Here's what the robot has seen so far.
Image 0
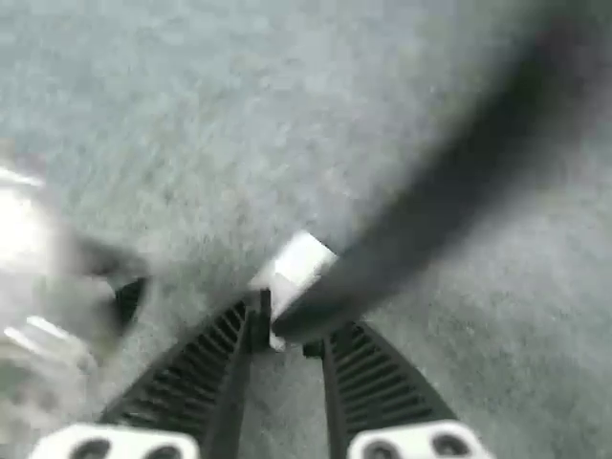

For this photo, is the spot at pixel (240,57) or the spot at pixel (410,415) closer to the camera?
spot at pixel (410,415)
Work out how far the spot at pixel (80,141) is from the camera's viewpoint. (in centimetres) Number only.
26.1
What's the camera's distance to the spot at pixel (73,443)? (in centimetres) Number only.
7.3
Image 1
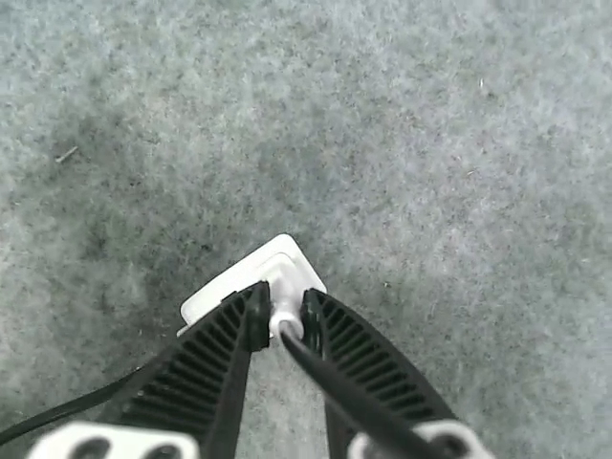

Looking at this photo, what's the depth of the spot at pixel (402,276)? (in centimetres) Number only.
19.3
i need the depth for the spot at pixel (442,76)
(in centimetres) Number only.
19.8
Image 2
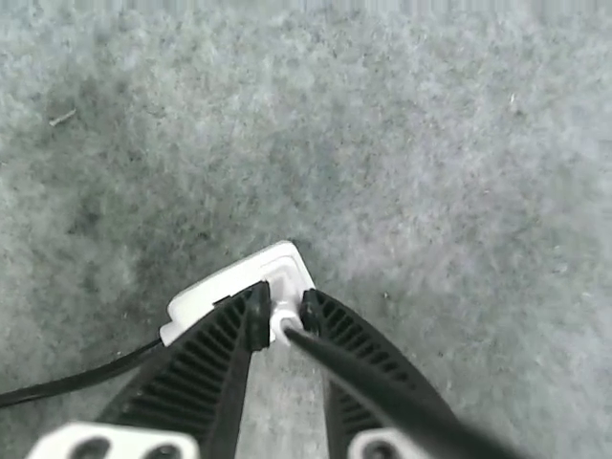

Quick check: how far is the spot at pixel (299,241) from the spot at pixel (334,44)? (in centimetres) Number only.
8.4
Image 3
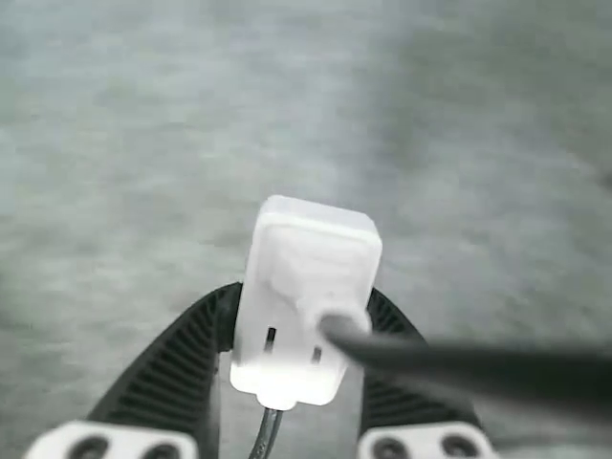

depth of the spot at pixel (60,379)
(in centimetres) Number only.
26.4
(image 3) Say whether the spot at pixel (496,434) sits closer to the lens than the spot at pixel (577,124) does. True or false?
false
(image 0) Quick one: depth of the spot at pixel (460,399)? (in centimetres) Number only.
19.7
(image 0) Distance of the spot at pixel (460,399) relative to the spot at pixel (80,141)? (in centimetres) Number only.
25.0
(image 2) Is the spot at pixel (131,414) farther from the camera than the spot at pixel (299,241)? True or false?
false
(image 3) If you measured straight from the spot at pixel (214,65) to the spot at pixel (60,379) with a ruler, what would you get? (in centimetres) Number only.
20.8
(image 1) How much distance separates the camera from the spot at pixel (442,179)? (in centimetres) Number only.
19.6
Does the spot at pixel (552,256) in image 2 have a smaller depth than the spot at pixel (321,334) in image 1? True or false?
false
